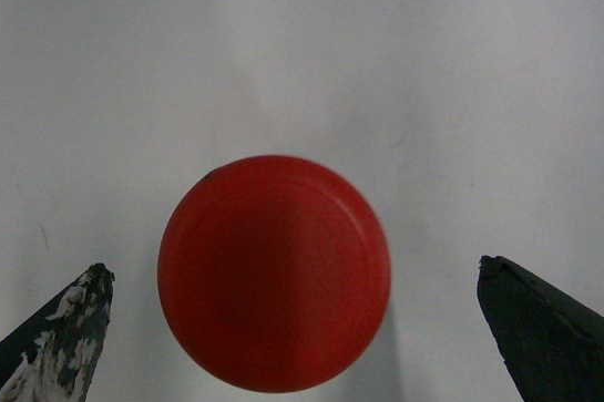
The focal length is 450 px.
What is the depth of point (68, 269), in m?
0.14
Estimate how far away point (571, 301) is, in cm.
8.0
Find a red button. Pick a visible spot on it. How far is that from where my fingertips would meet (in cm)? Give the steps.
Where the fingertips would meet: pixel (301, 274), depth ≈ 10.0 cm
Red button: pixel (275, 257), depth ≈ 7.8 cm
Ahead = object depth - fingertip depth = 7.8 - 10.0 = -2.2 cm
Right of the fingertips ≈ -0.6 cm
Down from the fingertips ≈ -0.8 cm
Total distance = √(ahead² + right² + down²) = √((-2.2)² + (-0.6)² + (-0.8)²) = 2.4 cm
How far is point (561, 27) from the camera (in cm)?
15.3
